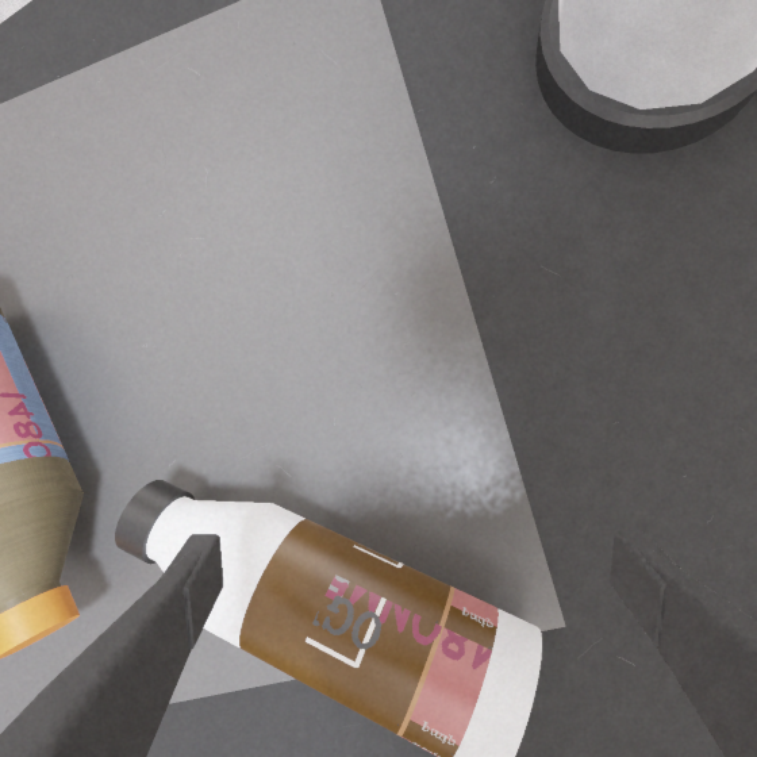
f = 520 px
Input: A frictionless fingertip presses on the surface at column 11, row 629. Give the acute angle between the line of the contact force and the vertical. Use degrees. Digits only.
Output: 20
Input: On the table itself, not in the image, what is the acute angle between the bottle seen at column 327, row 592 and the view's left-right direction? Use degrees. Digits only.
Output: 22
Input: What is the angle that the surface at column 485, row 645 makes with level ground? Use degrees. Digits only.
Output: 48
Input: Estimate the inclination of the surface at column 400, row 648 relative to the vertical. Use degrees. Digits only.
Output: 70
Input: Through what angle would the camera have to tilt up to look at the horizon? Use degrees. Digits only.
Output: 77
